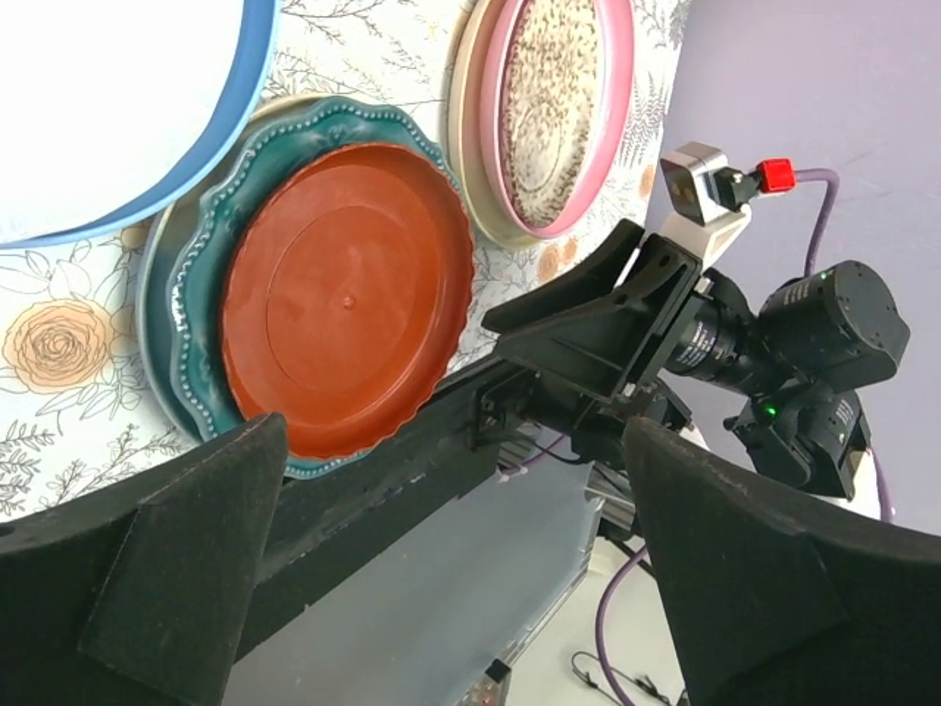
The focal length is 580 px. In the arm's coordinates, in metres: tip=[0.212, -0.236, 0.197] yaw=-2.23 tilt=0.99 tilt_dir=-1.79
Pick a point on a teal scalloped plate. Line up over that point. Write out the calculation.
Teal scalloped plate: pixel (299, 138)
Spot straight below the gripper: (113, 278)
Error right in the image ≈ 0.079 m
Error up in the image ≈ 0.048 m
Image right, in the arm's axes = (cos(yaw), sin(yaw)) = (cos(-2.23), sin(-2.23)) = (-0.612, -0.790)
Image up, in the arm's axes = (-sin(yaw), cos(yaw)) = (0.790, -0.612)
Move = error right × image right + error up × image up = 0.079 × (-0.612, -0.790) + 0.048 × (0.790, -0.612) = (-0.010, -0.092) m
New position = tip + move = (0.212, -0.236) + (-0.010, -0.092) = (0.202, -0.328) m
Distance to move = √((-0.010)² + (-0.092)²) = 0.093 m
Lined up to begin with (within 0.02 m)? 0.093 ≥ 0.02, so no
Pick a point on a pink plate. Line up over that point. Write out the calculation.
Pink plate: pixel (603, 150)
Spot straight below the gripper: (113, 278)
Error right in the image ≈ 0.383 m
Error up in the image ≈ 0.003 m
Image right, in the arm's axes = (cos(yaw), sin(yaw)) = (cos(-2.23), sin(-2.23)) = (-0.612, -0.790)
Image up, in the arm's axes = (-sin(yaw), cos(yaw)) = (0.790, -0.612)
Move = error right × image right + error up × image up = 0.383 × (-0.612, -0.790) + 0.003 × (0.790, -0.612) = (-0.232, -0.304) m
New position = tip + move = (0.212, -0.236) + (-0.232, -0.304) = (-0.020, -0.540) m
Distance to move = √((-0.232)² + (-0.304)²) = 0.382 m
Lined up to begin with (within 0.02 m)? 0.382 ≥ 0.02, so no
